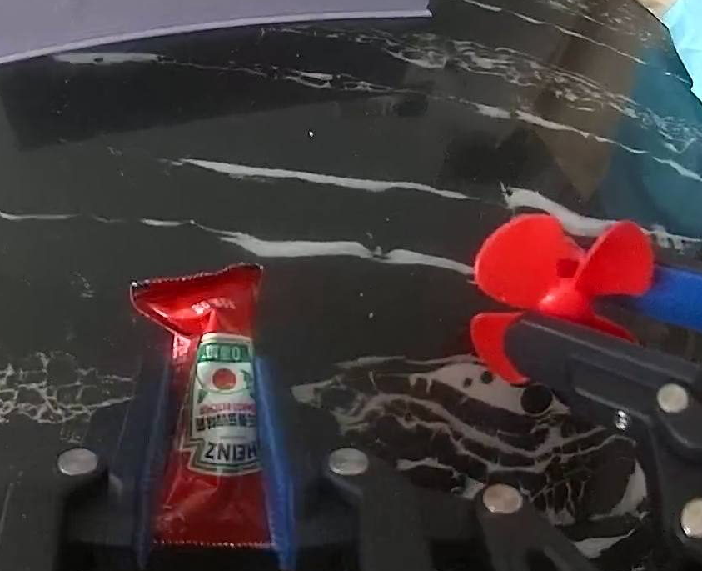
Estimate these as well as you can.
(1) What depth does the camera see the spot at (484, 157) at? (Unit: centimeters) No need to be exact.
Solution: Roughly 20 centimeters.
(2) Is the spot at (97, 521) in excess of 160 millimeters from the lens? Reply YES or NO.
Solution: NO.
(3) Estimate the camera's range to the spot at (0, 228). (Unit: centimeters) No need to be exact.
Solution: Roughly 14 centimeters.
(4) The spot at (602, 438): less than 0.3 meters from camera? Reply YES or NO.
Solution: YES.
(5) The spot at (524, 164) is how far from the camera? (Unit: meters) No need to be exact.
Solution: Roughly 0.20 meters.
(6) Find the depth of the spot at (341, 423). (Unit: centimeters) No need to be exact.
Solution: Roughly 14 centimeters.
